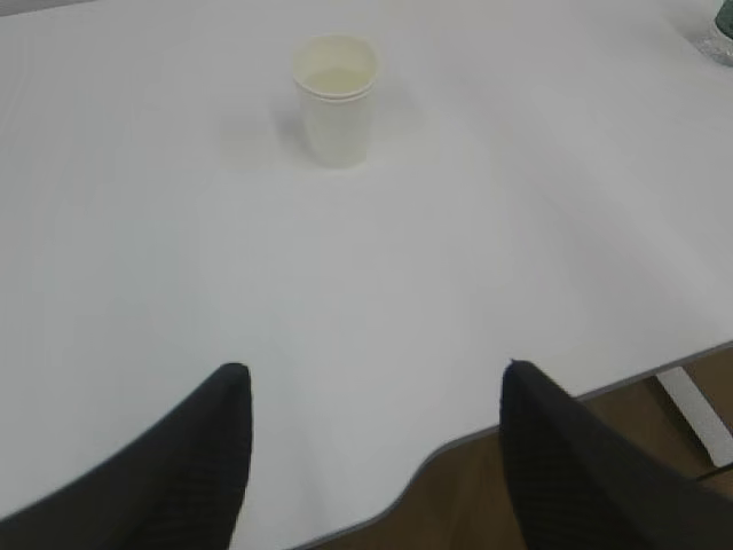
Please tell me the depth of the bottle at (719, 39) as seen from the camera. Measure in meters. 0.571 m
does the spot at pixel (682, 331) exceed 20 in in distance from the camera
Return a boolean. False
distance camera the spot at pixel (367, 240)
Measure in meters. 0.442 m
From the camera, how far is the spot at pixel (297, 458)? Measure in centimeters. 34.4 cm
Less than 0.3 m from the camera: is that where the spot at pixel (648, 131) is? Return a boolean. False
